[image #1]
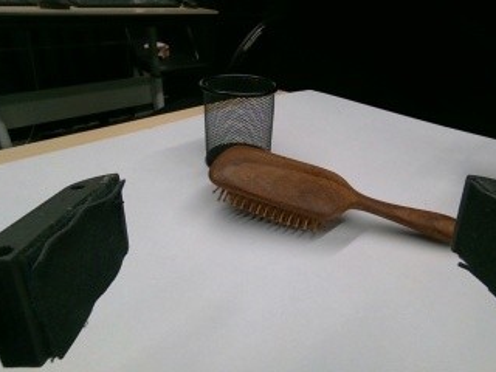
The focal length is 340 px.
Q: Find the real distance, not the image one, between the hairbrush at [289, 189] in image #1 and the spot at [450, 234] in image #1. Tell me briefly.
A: It's about 14.6 cm.
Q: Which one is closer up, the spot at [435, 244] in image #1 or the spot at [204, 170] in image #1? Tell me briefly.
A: Closer: the spot at [435, 244] in image #1
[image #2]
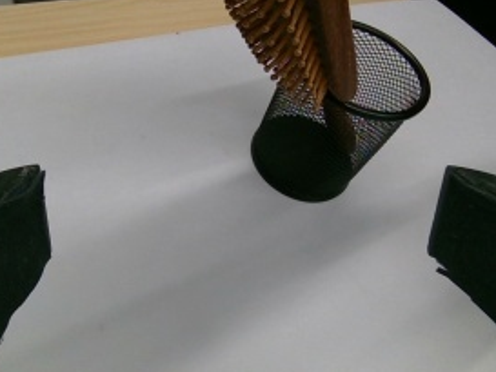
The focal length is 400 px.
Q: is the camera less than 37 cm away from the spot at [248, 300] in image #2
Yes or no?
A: Yes.
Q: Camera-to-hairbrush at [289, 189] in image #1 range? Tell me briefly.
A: Approximately 29.3 cm.
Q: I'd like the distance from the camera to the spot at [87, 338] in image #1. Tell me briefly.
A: Roughly 21.4 cm from the viewpoint.
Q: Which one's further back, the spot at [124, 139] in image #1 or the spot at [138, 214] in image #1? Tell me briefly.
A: The spot at [124, 139] in image #1 lies farther out.
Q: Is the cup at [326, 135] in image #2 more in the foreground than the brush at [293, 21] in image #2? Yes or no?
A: No.
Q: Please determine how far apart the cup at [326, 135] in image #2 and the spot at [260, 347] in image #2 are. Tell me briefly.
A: Around 13.3 cm, point to point.
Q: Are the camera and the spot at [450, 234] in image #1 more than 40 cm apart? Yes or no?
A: No.
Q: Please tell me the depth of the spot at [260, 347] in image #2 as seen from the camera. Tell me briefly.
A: About 23.2 cm.
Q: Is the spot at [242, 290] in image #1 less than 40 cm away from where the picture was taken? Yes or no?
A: Yes.
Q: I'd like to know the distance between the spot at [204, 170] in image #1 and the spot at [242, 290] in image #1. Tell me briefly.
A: Roughly 19.7 cm in a straight line.
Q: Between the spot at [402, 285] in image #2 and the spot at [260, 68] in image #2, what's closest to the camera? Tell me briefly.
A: That would be the spot at [402, 285] in image #2.
